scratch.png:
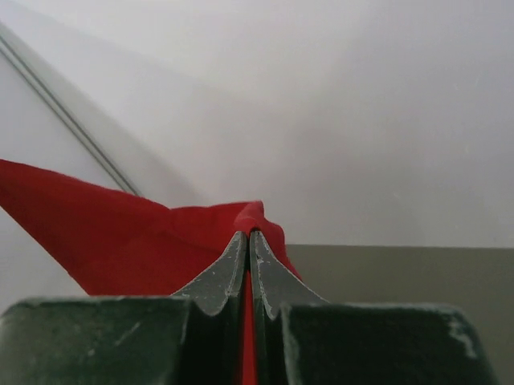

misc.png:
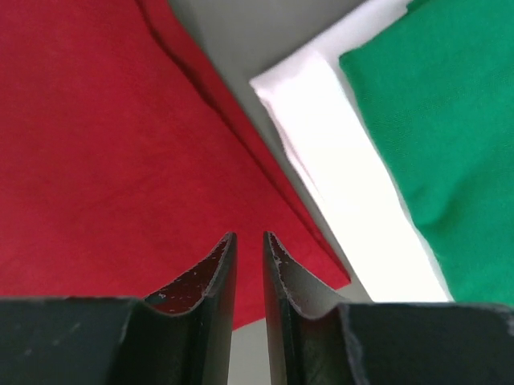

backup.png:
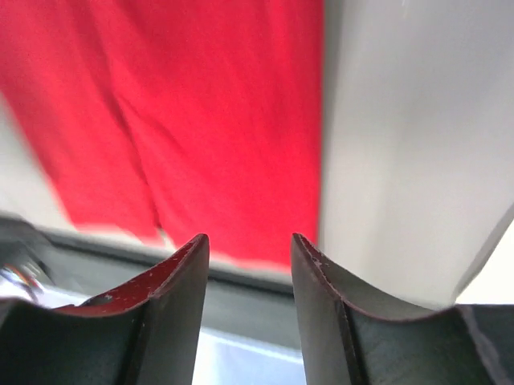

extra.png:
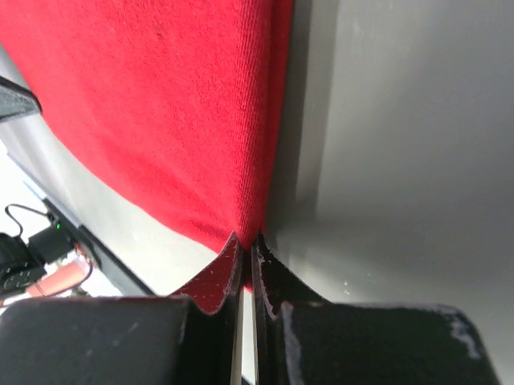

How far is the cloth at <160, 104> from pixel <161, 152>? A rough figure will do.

Approximately 3 centimetres

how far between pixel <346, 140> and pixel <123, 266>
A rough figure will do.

Approximately 45 centimetres

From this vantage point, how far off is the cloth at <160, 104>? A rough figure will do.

Approximately 14 centimetres

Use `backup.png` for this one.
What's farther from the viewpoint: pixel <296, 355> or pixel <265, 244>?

Pixel <296, 355>

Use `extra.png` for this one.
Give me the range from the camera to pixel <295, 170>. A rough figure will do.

Approximately 11 centimetres

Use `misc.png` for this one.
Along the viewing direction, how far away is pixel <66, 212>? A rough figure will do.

Approximately 19 centimetres

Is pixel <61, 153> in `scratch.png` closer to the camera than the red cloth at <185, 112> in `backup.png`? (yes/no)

No

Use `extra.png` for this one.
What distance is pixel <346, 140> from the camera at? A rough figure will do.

Approximately 9 centimetres

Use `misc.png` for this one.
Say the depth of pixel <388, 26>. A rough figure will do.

Approximately 11 centimetres

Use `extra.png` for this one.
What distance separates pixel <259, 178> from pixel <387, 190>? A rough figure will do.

Approximately 5 centimetres

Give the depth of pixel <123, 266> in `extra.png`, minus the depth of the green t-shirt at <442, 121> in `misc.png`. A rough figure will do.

35 centimetres

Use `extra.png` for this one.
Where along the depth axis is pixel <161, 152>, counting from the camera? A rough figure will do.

Approximately 17 centimetres

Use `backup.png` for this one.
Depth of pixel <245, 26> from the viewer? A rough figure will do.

Approximately 16 centimetres

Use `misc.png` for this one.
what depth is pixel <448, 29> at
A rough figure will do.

Approximately 10 centimetres

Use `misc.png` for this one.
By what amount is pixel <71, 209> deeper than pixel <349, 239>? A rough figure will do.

Approximately 3 centimetres

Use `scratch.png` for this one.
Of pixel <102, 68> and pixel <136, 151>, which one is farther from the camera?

Pixel <136, 151>

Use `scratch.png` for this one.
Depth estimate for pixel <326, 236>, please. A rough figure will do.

Approximately 84 centimetres

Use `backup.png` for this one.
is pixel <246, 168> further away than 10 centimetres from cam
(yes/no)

Yes

